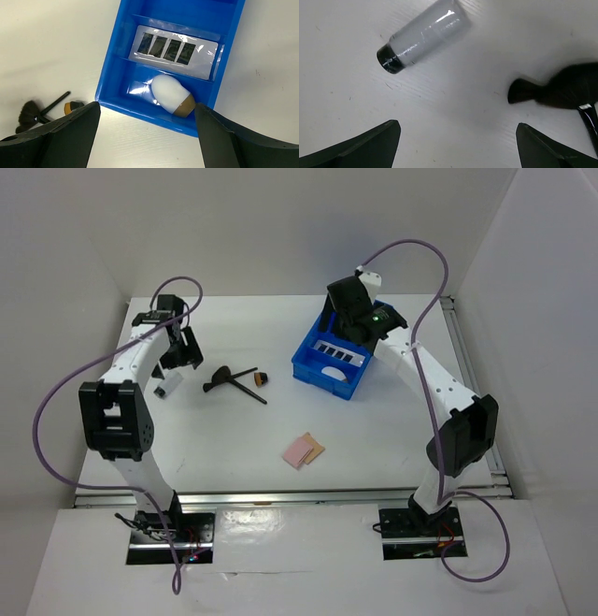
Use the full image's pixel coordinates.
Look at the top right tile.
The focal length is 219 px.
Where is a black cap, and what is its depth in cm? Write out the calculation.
Location: (390, 59)
Edges: (380, 48), (397, 72)
Apparent size = √((397 − 380)² + (72 − 48)²) = 29 px
Real size ≈ 2.7 cm
Depth = focal length × real size / apparent size = 219 × 2.7 / 29 = 20.4 cm
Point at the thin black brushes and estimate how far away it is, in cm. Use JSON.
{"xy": [571, 86], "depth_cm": 20.9}
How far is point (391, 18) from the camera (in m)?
0.22
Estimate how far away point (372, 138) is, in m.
0.11
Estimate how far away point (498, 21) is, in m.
0.21
